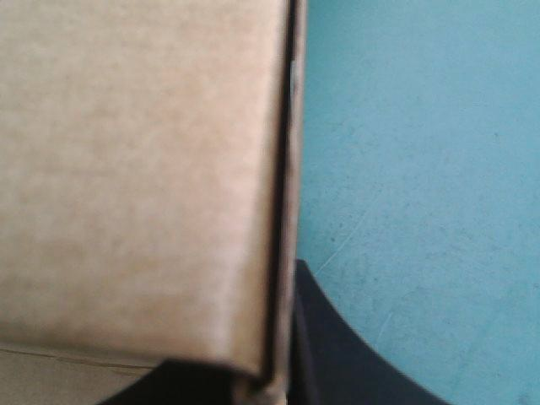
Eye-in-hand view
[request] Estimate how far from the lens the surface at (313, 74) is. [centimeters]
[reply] ~27.9 centimeters
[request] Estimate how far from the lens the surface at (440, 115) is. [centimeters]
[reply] ~25.9 centimeters
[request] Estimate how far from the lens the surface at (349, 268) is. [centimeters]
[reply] ~23.3 centimeters
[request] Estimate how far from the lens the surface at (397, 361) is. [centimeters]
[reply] ~21.5 centimeters
